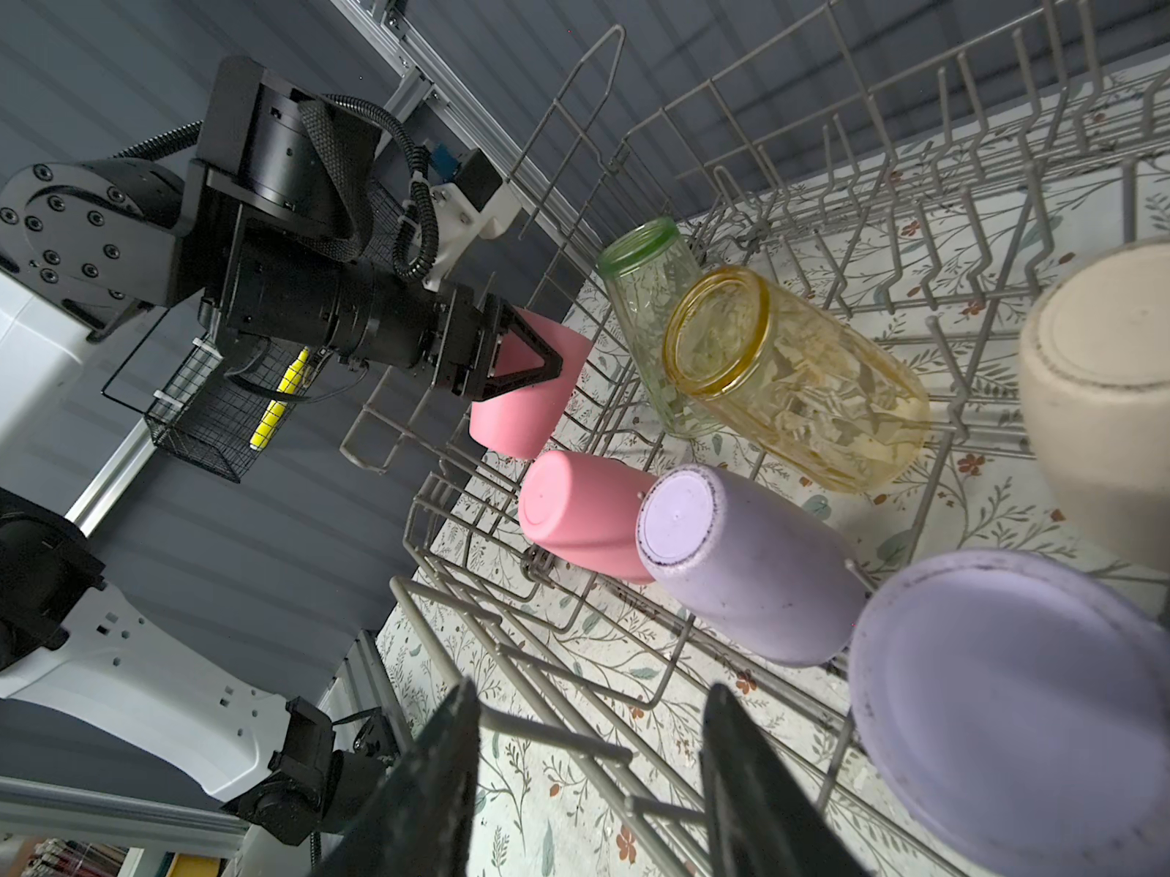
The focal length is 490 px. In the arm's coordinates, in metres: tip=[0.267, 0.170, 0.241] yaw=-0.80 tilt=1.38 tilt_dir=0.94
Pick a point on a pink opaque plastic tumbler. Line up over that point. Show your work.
Pink opaque plastic tumbler: at (579, 501)
Where the gripper would land: below the picture
Offset right in the picture ≈ -0.094 m
Offset up in the picture ≈ 0.166 m
Picture right, in the arm's axes = (cos(yaw), sin(yaw)) = (cos(-0.80), sin(-0.80)) = (0.697, -0.717)
Picture up, in the arm's axes = (-sin(yaw), cos(yaw)) = (0.717, 0.697)
Move = offset right × picture right + offset up × picture up = -0.094 × (0.697, -0.717) + 0.166 × (0.717, 0.697) = (0.054, 0.183) m
Goal = tip + move = (0.267, 0.170) + (0.054, 0.183) = (0.321, 0.353) m
Distance to move = √(0.054² + 0.183²) = 0.191 m
Lined up to begin with (within 0.02 m)? 0.191 ≥ 0.02, so no
